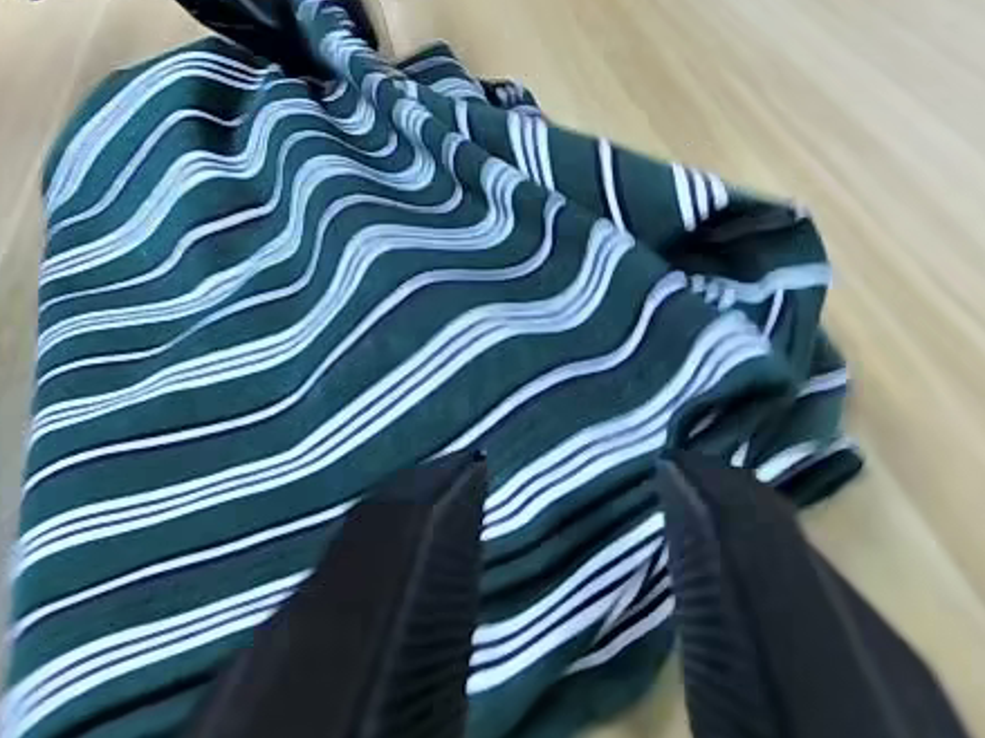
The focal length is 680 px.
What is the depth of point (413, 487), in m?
0.08
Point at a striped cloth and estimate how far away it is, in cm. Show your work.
Position in the image: (315, 283)
Edge pixels: (33, 411), (840, 484)
Span in the image = √((840 − 33)² + (484 − 411)²) = 810 px
Real span ≈ 19.1 cm
Distance from the camera = focal length × real span ÷ span in the image = 680 × 19.1 ÷ 810 = 16.0 cm
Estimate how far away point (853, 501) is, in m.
0.14
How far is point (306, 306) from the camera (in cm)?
17.5
